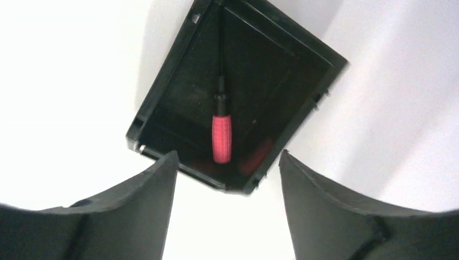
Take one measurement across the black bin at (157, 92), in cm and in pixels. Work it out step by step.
Actual span ≈ 11.9 cm
Opposite edges: (166, 58), (300, 126)
Span in the image = √((300 - 166)² + (126 - 58)²) = 150 px
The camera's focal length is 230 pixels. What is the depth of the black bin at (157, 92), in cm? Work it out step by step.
Distance from the camera = focal length · actual span / span in the image = 230 · 11.9 / 150 = 18.2 cm
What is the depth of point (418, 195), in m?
0.337
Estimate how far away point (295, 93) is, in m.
0.214
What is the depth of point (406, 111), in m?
0.282
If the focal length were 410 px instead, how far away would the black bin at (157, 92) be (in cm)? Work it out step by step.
Distance from the camera = focal length · actual span / span in the image = 410 · 11.9 / 150 = 32.5 cm
